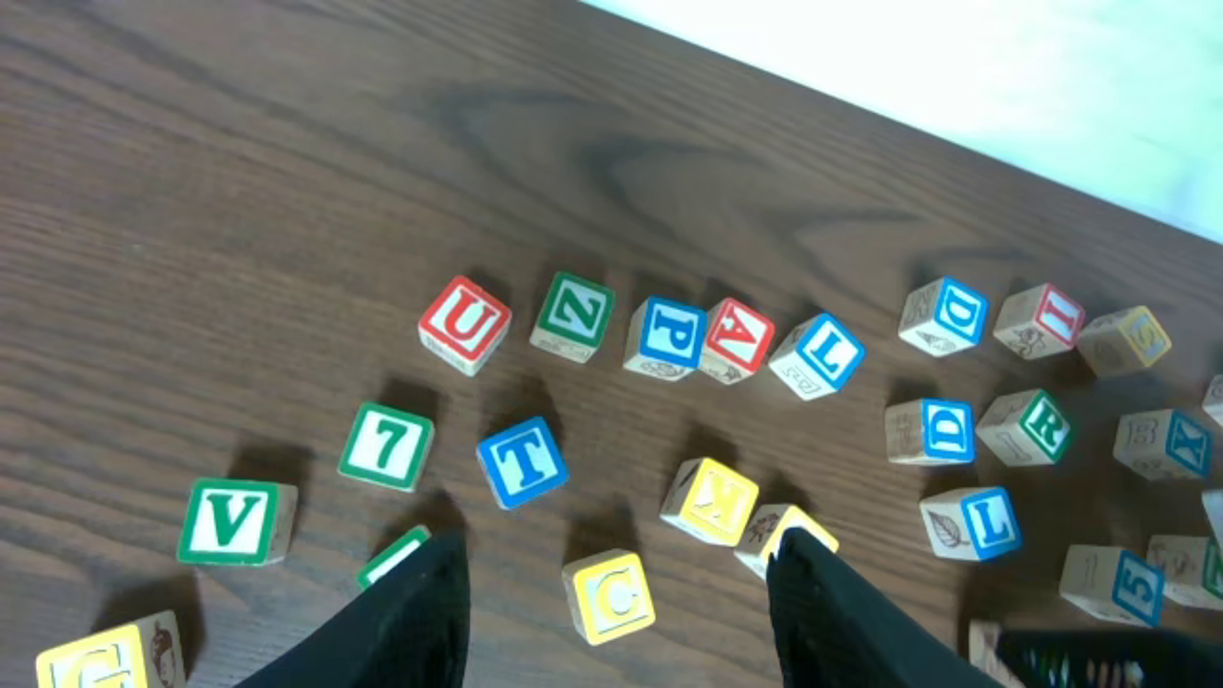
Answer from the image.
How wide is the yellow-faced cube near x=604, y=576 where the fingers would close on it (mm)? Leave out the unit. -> 33
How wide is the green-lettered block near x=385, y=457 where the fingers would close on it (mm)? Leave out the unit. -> 31
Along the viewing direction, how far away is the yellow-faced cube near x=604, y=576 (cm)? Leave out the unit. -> 25.7
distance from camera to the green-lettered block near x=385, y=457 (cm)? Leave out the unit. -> 24.8
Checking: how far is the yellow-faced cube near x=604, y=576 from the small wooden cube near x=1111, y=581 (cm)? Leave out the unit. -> 27.1
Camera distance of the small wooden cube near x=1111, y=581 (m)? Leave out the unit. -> 0.320
